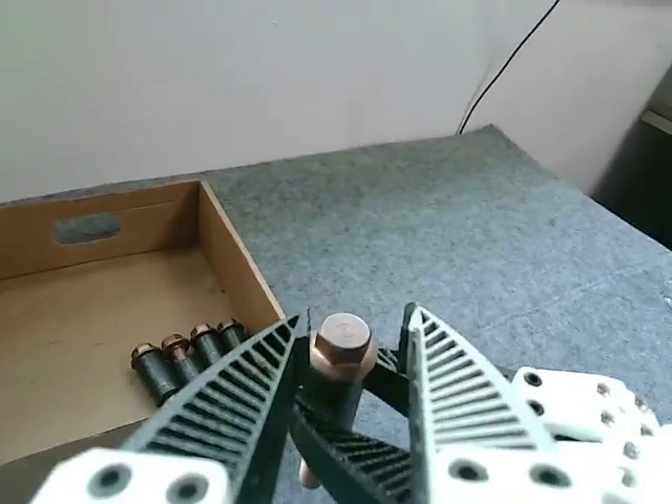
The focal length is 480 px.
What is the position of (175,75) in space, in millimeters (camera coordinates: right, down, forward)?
(-138, -156, 433)

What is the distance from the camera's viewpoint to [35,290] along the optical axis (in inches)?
13.47

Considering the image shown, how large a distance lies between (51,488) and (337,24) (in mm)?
488

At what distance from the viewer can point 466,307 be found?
17.07 inches

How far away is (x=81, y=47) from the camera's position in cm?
37.9

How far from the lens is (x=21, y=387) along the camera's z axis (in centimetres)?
28.8

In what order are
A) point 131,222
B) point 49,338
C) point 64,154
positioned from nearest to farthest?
1. point 49,338
2. point 131,222
3. point 64,154

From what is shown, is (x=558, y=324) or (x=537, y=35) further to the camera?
(x=537, y=35)

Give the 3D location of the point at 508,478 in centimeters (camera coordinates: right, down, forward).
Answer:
(2.5, 3.2, 6.7)

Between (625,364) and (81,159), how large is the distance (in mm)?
521

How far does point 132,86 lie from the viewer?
0.421 metres

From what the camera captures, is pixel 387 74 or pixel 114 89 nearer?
pixel 114 89

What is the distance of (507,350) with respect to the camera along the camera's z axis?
40.5cm

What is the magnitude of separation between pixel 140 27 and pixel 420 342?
392 millimetres

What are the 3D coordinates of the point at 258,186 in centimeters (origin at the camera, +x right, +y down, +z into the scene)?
(-7.3, -6.4, 50.3)

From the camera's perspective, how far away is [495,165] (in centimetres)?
66.2

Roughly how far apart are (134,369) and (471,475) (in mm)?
284

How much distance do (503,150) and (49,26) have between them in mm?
582

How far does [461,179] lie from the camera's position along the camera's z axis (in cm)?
61.2

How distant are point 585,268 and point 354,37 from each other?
0.348 m

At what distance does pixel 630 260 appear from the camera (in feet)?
1.782

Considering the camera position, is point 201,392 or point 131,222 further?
point 131,222

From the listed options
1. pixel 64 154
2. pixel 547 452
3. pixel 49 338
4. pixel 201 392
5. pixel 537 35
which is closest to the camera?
pixel 547 452
